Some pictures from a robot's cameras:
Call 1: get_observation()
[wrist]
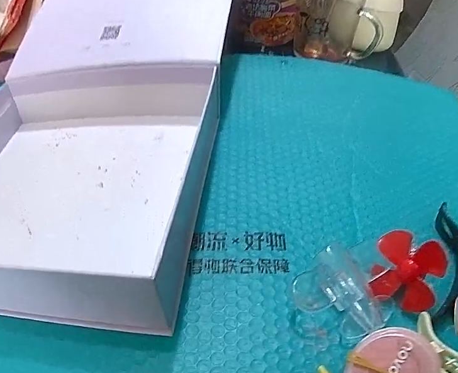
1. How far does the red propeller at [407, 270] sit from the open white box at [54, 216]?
26 cm
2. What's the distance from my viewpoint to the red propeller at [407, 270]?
22 cm
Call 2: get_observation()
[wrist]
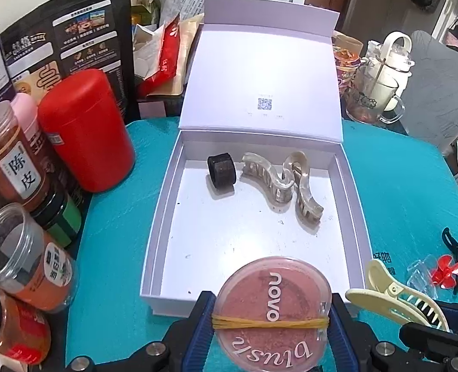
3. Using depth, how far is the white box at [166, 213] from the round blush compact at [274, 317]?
22 cm
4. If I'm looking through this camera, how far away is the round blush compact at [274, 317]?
10 cm
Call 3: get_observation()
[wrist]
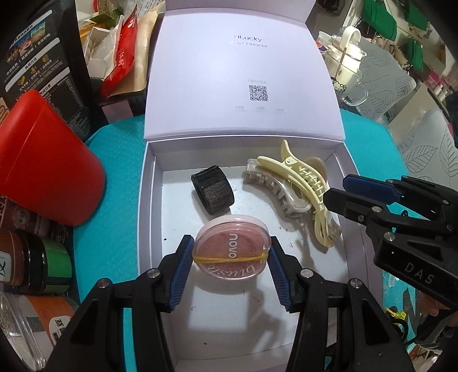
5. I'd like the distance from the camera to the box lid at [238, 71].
15 cm
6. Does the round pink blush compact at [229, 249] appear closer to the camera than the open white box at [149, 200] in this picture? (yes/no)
Yes
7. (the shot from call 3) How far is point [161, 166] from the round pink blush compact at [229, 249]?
13 cm
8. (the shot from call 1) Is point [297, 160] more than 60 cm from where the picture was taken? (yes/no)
No
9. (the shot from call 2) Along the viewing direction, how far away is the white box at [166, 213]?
29 cm
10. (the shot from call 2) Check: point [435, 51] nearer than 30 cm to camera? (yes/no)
No
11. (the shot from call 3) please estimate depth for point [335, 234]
15 cm
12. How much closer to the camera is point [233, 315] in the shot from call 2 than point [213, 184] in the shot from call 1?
20 cm
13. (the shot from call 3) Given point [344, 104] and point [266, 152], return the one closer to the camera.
Point [266, 152]
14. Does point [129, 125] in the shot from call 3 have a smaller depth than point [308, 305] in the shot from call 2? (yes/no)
No
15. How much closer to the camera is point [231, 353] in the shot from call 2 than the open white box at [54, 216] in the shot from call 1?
18 cm
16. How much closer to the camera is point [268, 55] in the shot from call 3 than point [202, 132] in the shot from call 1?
12 cm
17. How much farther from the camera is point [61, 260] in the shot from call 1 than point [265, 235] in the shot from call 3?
14 cm
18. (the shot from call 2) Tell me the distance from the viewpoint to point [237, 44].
39 cm
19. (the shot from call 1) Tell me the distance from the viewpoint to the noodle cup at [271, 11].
48 cm
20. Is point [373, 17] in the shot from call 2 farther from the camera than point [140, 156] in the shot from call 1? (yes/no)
Yes
